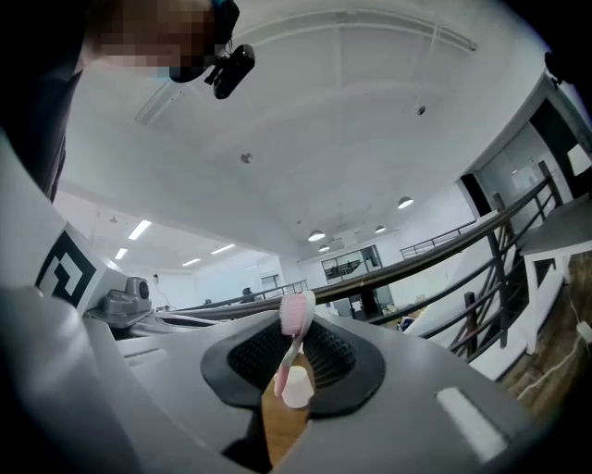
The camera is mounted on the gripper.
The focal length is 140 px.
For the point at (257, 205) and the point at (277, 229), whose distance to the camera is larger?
the point at (277, 229)
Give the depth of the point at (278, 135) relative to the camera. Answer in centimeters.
roughly 220 cm
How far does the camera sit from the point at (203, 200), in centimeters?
roughly 214 cm
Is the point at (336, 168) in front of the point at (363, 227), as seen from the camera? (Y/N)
Y
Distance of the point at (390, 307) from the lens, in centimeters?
roughly 582 cm
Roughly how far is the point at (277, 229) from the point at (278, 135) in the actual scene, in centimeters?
roughly 355 cm
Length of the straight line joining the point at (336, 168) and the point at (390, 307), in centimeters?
roughly 688 cm
